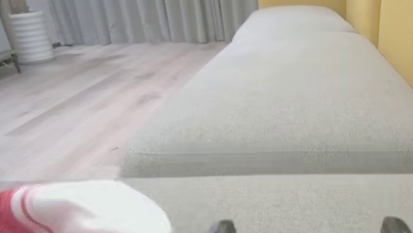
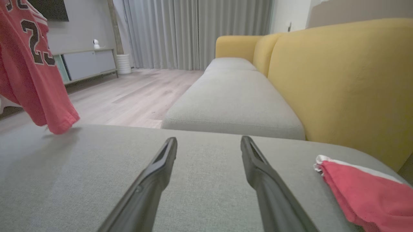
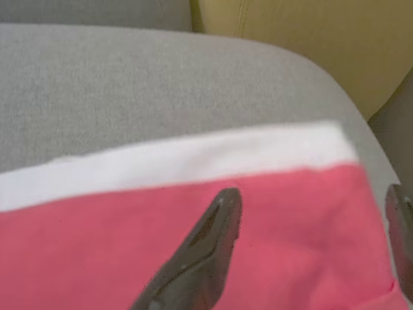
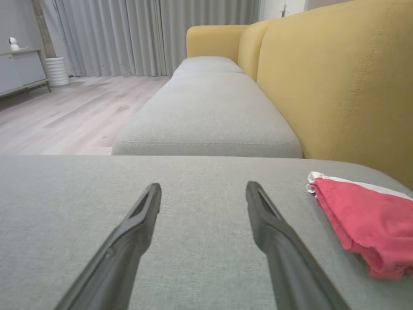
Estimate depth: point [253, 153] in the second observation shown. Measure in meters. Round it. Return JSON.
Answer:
{"result_m": 0.1}
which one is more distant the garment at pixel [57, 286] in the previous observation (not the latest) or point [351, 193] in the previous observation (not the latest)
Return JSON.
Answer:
{"result": "point [351, 193] in the previous observation (not the latest)"}
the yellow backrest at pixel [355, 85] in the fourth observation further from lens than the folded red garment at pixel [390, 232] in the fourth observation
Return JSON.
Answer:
{"result": true}
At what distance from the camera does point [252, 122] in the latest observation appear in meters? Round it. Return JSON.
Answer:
{"result_m": 0.7}
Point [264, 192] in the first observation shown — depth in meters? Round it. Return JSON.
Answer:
{"result_m": 0.4}
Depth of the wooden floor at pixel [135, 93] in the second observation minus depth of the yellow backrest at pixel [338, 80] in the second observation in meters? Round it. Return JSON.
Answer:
{"result_m": 1.6}
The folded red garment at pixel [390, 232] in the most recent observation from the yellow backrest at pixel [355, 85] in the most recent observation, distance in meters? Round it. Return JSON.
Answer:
{"result_m": 0.4}
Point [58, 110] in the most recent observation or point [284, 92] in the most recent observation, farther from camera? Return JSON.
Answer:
{"result": "point [58, 110] in the most recent observation"}
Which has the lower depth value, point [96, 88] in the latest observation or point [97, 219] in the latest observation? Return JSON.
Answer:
{"result": "point [97, 219] in the latest observation"}
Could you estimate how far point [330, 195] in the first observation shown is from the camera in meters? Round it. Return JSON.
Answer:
{"result_m": 0.3}
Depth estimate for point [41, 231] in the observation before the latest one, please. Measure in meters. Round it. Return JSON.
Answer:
{"result_m": 0.2}
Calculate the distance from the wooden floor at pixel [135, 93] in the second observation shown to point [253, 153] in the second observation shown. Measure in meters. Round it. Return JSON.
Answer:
{"result_m": 2.2}
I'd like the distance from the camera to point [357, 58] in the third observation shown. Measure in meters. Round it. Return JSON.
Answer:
{"result_m": 0.4}
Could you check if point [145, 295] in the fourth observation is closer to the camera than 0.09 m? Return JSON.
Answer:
{"result": false}
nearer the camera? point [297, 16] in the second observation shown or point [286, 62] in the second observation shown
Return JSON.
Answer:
{"result": "point [286, 62] in the second observation shown"}
